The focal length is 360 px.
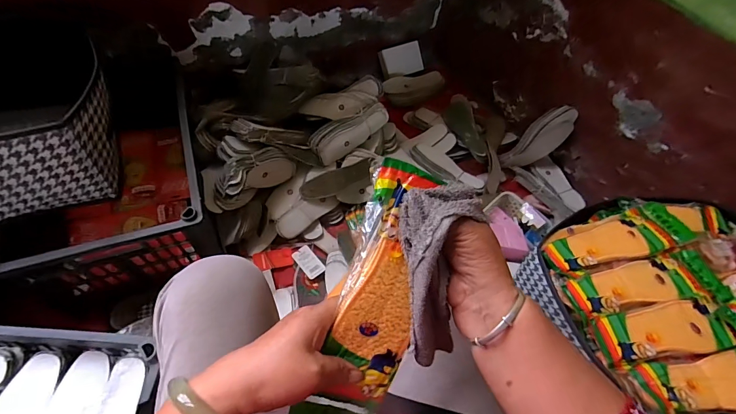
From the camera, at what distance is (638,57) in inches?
33.59

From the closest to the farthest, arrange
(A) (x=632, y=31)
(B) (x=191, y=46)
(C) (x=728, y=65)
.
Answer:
1. (C) (x=728, y=65)
2. (A) (x=632, y=31)
3. (B) (x=191, y=46)

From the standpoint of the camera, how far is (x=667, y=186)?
2.928ft

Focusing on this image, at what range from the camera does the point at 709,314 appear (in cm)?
54.0

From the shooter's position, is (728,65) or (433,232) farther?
(728,65)

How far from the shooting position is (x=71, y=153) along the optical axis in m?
0.553

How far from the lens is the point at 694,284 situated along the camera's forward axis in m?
0.568

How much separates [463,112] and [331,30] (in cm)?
48.5

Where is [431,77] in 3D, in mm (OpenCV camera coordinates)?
(233, -472, 1332)

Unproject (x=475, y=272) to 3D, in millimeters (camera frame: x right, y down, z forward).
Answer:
(88, 54, 300)

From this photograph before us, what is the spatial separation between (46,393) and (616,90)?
1.286 metres

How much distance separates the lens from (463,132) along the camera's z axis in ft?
3.652

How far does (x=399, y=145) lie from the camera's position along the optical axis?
110.1cm

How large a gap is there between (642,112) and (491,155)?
0.364m

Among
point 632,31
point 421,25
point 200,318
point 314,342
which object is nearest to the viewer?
point 314,342

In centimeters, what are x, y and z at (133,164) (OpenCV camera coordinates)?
(-59.5, -10.7, 92.5)

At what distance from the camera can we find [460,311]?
0.314 meters

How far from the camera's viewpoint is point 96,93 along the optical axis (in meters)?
0.590

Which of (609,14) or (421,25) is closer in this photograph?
(609,14)

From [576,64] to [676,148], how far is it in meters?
0.319

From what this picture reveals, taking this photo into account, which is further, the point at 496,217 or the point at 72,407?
the point at 496,217

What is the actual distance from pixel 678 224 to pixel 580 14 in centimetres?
59.4

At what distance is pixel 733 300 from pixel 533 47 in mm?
804
